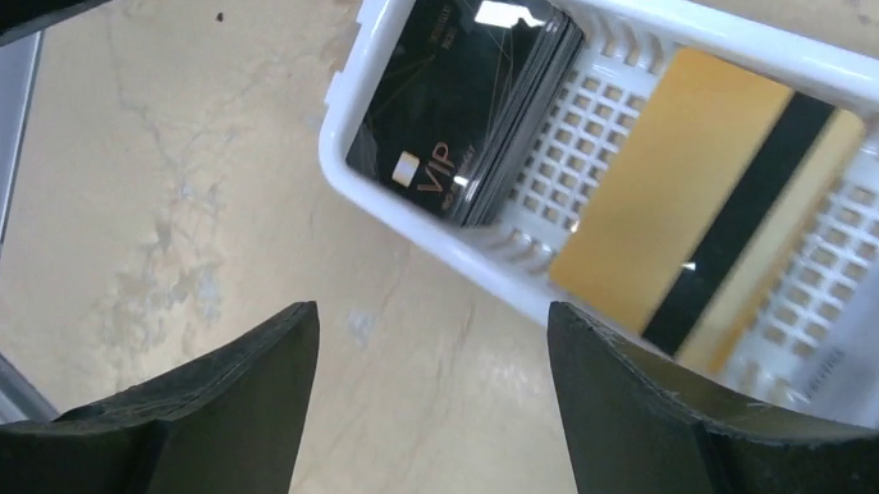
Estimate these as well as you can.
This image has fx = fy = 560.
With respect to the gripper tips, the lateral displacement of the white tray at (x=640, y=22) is 65 millimetres right.
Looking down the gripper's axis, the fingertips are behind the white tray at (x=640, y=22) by 80 millimetres.
